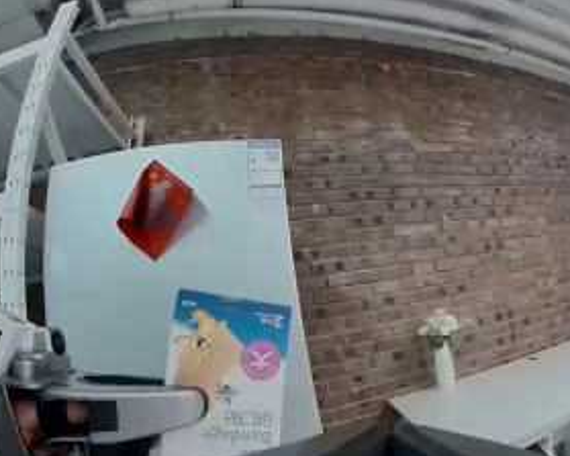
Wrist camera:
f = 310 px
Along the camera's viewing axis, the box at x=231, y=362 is 22.1 cm out.
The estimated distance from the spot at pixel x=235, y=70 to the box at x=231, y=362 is 153.7 cm.
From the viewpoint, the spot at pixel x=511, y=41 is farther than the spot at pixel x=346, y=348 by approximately 28.4 cm.
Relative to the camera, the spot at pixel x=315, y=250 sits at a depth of 123.7 cm.
